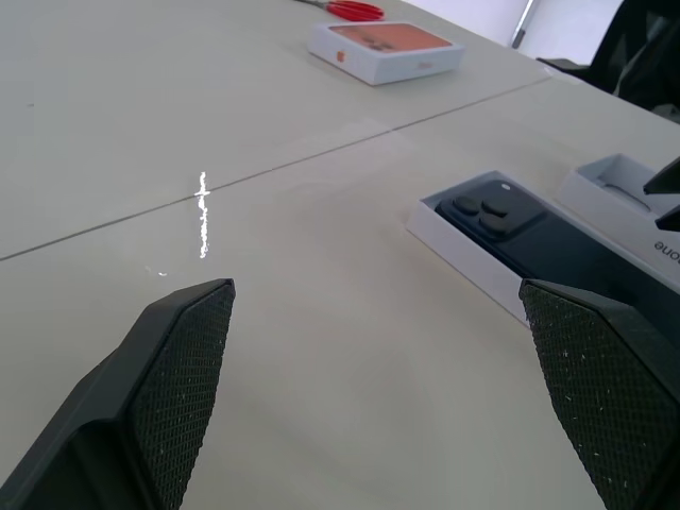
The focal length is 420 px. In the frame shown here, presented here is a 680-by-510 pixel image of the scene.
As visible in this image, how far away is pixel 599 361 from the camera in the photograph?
0.071 metres

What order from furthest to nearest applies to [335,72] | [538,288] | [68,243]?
[335,72] > [68,243] > [538,288]

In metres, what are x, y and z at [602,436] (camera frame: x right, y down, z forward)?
(0.045, 0.030, 0.070)

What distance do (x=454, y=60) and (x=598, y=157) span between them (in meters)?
0.209

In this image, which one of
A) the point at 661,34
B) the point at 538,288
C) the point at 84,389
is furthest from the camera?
the point at 661,34

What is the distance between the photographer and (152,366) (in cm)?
6.2

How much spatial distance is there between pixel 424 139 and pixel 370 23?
0.725 ft

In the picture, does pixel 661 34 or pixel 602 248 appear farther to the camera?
pixel 661 34

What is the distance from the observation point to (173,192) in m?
0.232

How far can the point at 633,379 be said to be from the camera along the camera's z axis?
0.064 metres

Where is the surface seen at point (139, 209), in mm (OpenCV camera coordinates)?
(-104, -25, 216)

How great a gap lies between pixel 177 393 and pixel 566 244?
9.35 inches

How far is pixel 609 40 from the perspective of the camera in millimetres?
1095

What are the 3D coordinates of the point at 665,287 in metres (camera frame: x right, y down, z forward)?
(0.184, 0.017, 0.234)

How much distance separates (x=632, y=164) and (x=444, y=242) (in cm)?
24.0

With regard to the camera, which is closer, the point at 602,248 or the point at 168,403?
the point at 168,403

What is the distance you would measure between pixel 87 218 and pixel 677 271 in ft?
1.195

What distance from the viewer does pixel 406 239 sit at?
0.814ft

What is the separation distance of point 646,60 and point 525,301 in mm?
1115

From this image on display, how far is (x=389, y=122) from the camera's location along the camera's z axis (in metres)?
0.363

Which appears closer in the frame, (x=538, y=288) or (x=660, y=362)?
(x=660, y=362)

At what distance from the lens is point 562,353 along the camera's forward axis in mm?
83

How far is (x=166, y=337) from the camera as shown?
6.7 cm
